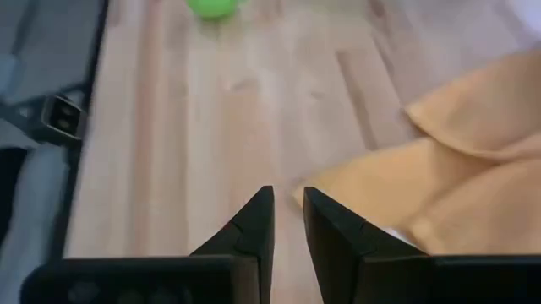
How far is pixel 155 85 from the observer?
13.84 inches

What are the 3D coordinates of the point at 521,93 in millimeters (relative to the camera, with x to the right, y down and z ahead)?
(205, -47, 221)

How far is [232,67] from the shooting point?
13.09 inches

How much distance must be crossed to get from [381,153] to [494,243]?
0.320ft

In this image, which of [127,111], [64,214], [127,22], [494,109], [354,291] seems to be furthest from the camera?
[127,22]

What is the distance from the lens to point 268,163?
0.271 metres

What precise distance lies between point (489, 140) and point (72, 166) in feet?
1.402

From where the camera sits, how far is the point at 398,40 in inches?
11.45

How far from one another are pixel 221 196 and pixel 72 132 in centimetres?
20.6

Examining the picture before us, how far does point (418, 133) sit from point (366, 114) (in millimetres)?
49

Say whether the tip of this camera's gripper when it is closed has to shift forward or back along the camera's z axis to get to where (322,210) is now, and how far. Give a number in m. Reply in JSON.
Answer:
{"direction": "back", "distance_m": 0.021}

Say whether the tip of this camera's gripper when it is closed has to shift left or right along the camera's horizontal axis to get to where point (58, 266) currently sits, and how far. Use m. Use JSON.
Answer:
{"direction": "left", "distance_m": 0.038}

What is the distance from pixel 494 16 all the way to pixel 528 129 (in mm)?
146

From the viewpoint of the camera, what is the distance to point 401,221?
0.219 metres

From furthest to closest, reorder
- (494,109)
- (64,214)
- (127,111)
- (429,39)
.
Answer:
(127,111)
(64,214)
(429,39)
(494,109)

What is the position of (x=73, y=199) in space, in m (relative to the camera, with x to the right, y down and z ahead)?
(-0.223, 0.055, 0.311)

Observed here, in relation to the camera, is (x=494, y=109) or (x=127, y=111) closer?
(x=494, y=109)

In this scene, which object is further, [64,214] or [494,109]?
[64,214]

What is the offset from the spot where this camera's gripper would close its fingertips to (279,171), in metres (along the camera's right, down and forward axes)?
(-0.001, 0.001, 0.156)

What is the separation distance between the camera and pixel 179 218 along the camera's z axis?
0.271 m

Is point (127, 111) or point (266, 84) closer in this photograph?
point (266, 84)

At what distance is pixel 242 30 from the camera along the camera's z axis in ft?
1.160

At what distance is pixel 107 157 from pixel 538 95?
1.374 feet

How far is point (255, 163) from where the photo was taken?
0.275m

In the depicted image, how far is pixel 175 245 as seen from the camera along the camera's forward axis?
0.857 ft

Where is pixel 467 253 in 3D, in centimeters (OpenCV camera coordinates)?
(14.1, 7.2, 19.2)

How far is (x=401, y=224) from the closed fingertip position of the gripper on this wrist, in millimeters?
149
